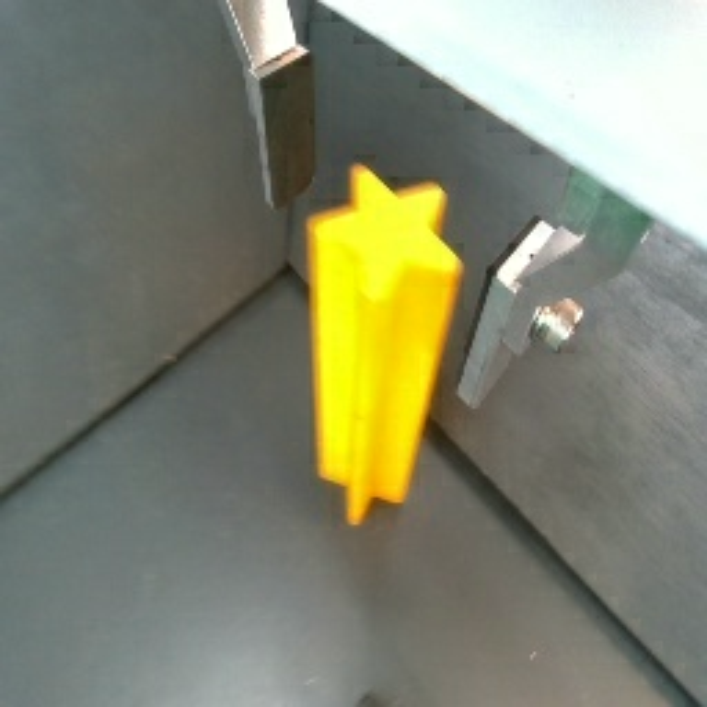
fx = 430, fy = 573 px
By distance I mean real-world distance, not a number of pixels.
Going straight from the spot at (53, 75) to the spot at (202, 106) covers 9 centimetres.
Straight-line distance, the spot at (150, 122) to the spot at (501, 175): 23 centimetres.
Between the spot at (42, 227) and the spot at (249, 446), the distance is 16 centimetres.
Of the spot at (202, 106) and the spot at (42, 227), nearest the camera position is the spot at (42, 227).
The depth at the spot at (84, 294) is 27 centimetres.
The photo places the spot at (150, 122) at a depth of 29 centimetres.
Seen from the camera, the spot at (249, 446) lies at a depth of 28 centimetres.
